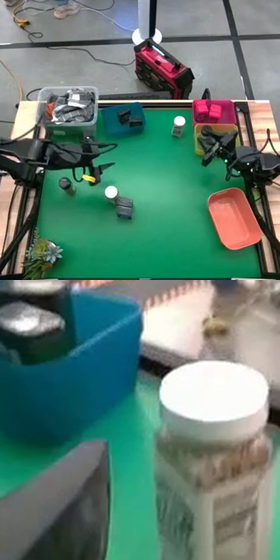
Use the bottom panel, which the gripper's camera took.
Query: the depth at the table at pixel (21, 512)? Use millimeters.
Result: It's roughly 76 millimeters from the lens.
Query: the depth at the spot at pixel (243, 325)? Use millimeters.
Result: It's roughly 2535 millimeters from the lens.
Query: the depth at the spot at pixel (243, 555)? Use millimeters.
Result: It's roughly 258 millimeters from the lens.
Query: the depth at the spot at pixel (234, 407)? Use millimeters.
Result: It's roughly 217 millimeters from the lens.
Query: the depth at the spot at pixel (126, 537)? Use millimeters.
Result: It's roughly 313 millimeters from the lens.
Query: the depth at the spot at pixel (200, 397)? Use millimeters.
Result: It's roughly 225 millimeters from the lens.
